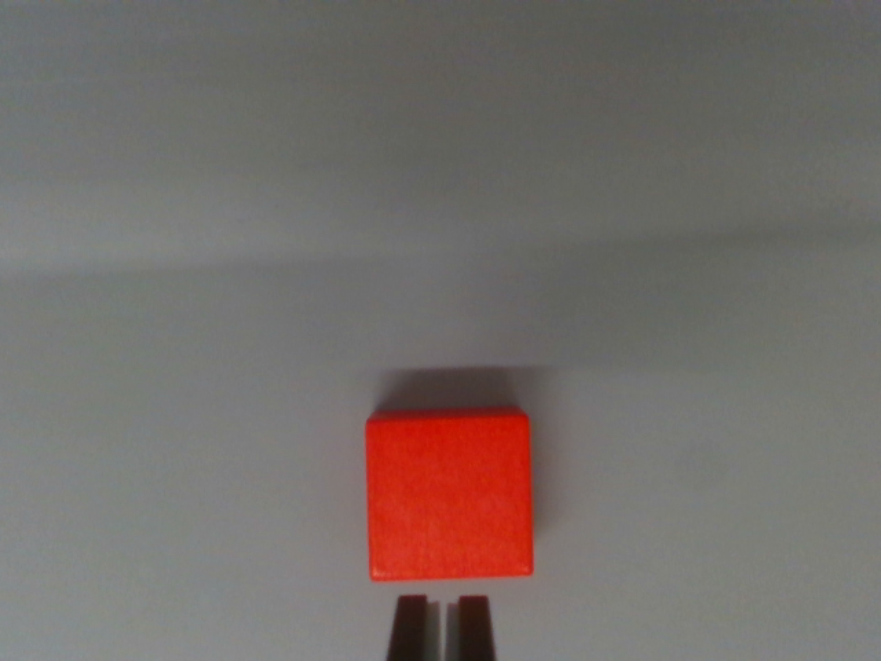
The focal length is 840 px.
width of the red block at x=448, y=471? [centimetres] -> I'd estimate 4.4 centimetres.
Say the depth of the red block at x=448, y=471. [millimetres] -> That's 225 millimetres.
